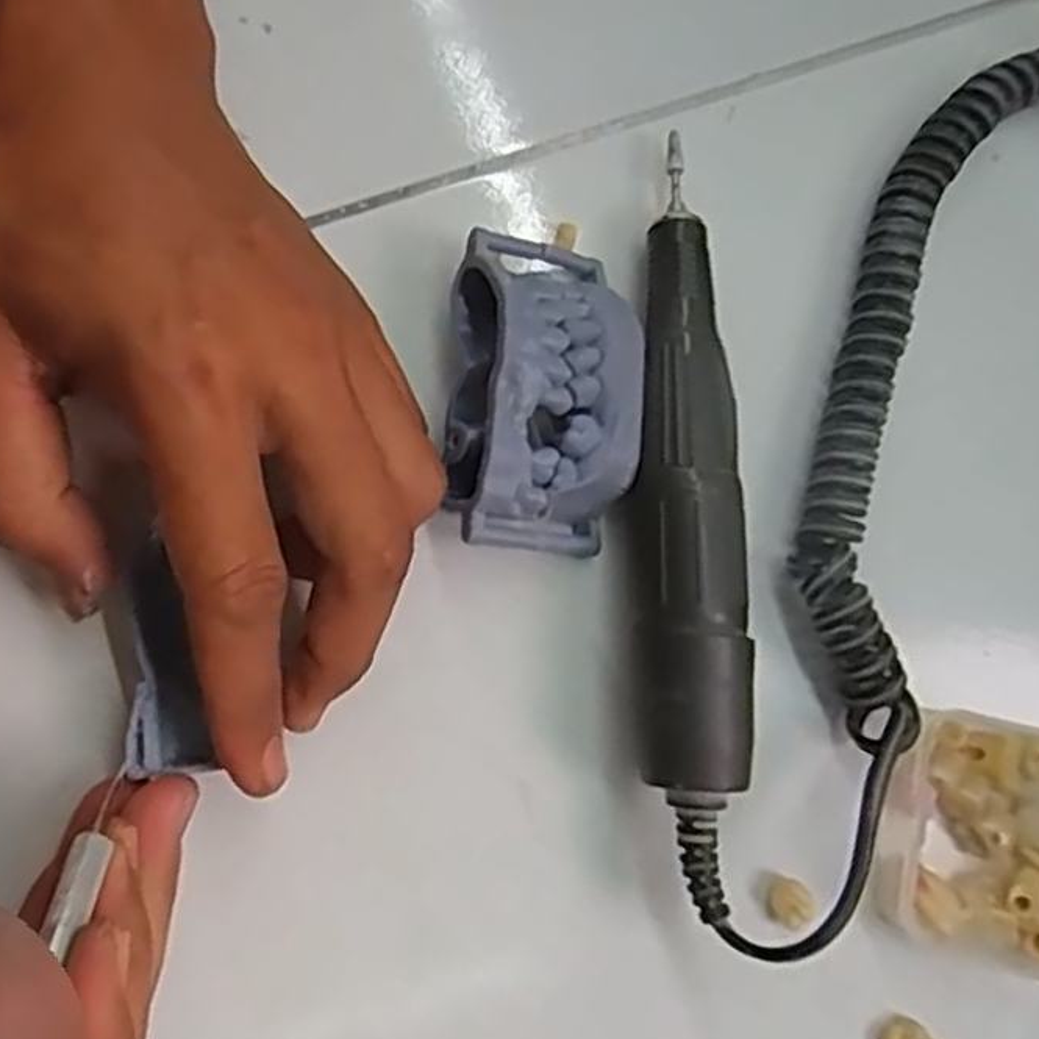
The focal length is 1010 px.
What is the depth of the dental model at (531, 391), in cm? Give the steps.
Endpoints: (552, 243), (533, 550)
True size ≈ 7.9 cm
Size in the image = √((552 − 533)² + (550 − 243)²) = 308 px
Depth = focal length × true size / size in the image = 1010 × 7.9 / 308 = 25.9 cm
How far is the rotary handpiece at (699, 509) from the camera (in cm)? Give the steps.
Endpoints: (673, 129), (699, 803)
True size ≈ 17.2 cm
Size in the image = √((699 − 673)² + (803 − 129)²) = 675 px
Depth = focal length × true size / size in the image = 1010 × 17.2 / 675 = 25.7 cm
